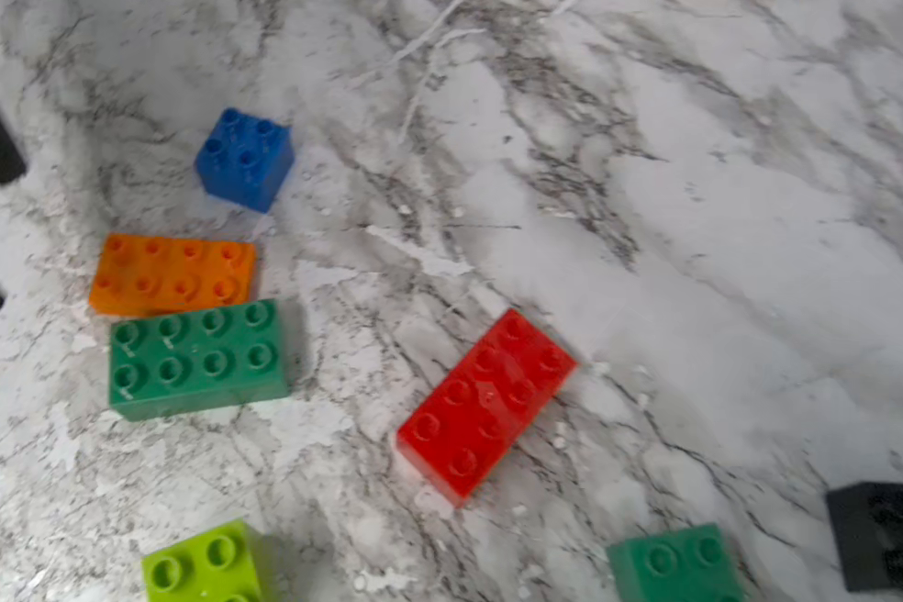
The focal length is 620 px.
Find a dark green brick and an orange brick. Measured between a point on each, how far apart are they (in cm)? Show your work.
Dark green brick: pixel (191, 362), depth ≈ 22.9 cm
Orange brick: pixel (154, 273), depth ≈ 25.4 cm
Gap across the image ≈ 4.0 cm
Depth gap = 25.4 - 22.9 = 2.5 cm
Total distance = √(gap across the image² + depth gap²) = √(4.0² + 2.5²) = 4.7 cm
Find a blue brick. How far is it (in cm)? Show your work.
Position in the image: (246, 155)
Opposite edges: (204, 143), (285, 175)
Size in the image = √((285 - 204)² + (175 - 143)²) = 87 px
Physical size ≈ 3.7 cm
Distance = focal length × physical size / size in the image = 620 × 3.7 / 87 = 26.4 cm
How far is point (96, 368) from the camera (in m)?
0.250
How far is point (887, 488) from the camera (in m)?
0.203
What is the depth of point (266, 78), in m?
0.308
